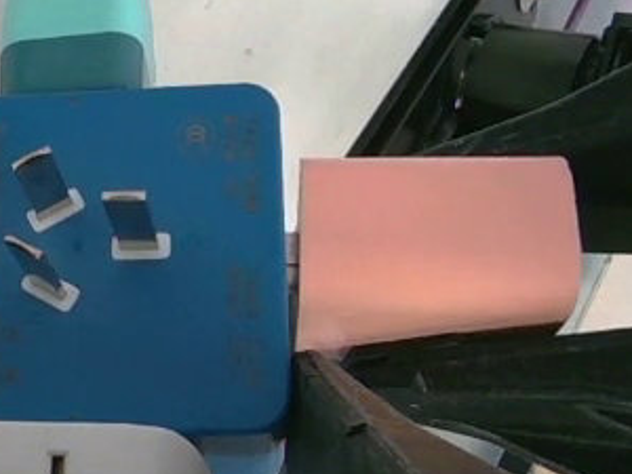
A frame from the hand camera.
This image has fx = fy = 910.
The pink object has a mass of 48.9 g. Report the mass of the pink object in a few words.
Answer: 48.9 g
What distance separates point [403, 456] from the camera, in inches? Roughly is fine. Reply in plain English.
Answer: The distance from the camera to point [403, 456] is 4 inches.
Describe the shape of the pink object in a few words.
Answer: Roughly rectangular block, rounded edges
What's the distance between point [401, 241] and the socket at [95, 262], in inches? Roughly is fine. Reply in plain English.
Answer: The segment joining point [401, 241] and the socket at [95, 262] has a length of 2 inches.
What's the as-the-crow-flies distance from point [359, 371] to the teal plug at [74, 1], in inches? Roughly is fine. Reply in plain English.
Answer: The 3D distance between point [359, 371] and the teal plug at [74, 1] comes to 3 inches.
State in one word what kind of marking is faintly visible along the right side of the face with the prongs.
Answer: Text
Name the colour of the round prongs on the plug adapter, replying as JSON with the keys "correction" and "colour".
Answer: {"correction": "the prongs are flat blades, not round", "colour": "dark with pale metallic tips"}
